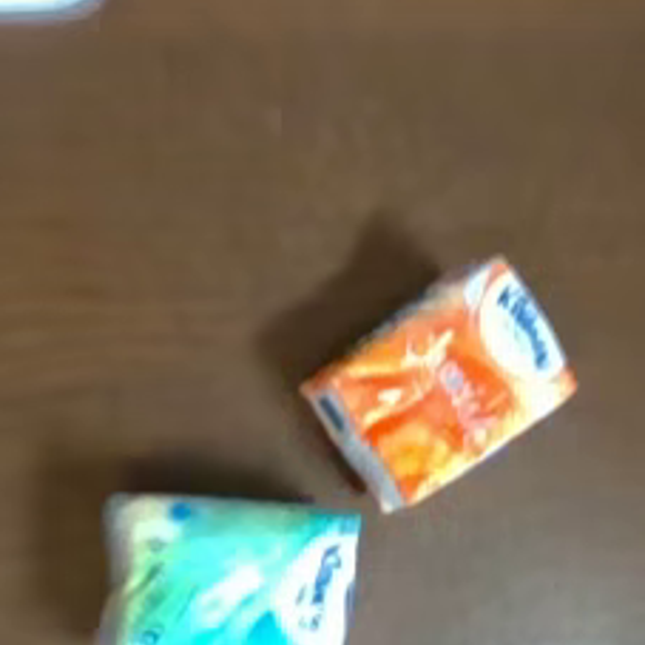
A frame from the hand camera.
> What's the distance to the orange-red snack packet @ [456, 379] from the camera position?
About 28.8 cm.
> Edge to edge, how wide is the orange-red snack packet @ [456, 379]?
About 5.3 cm.
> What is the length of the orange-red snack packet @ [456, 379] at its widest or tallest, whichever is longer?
About 7.6 cm.
